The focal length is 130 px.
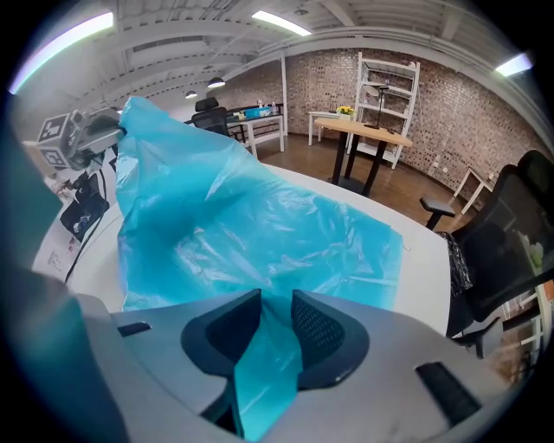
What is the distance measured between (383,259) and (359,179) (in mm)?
2025

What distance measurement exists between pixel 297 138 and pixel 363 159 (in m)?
1.944

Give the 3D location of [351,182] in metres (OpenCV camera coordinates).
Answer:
(0.979, -0.552, 1.569)

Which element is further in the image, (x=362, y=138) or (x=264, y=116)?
(x=362, y=138)

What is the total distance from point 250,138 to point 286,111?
7.864ft

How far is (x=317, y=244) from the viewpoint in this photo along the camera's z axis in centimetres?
13.0

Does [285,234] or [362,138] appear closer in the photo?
[285,234]

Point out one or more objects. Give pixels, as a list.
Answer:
- bag (264, 364)

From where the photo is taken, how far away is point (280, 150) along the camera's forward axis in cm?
254.6

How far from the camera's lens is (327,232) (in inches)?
5.21

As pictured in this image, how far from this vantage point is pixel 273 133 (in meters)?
3.472

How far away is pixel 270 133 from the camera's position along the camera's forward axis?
3.464 meters

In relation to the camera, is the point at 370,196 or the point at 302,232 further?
the point at 370,196

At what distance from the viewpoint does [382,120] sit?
6.197 ft

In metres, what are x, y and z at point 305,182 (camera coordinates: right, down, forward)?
(0.049, -0.074, 0.226)

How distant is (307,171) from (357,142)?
806 millimetres

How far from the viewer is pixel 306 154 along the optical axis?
2378 mm

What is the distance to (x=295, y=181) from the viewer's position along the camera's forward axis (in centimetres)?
23.4
